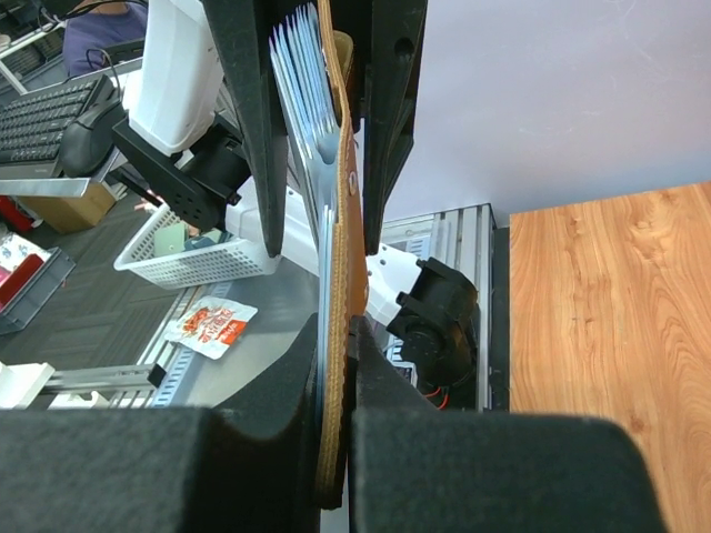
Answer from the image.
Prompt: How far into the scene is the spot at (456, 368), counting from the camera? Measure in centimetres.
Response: 49.6

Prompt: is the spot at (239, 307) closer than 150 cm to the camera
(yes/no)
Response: yes

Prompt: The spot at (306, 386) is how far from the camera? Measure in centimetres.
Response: 9.0

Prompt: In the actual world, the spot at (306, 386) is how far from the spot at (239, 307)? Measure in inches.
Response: 29.0

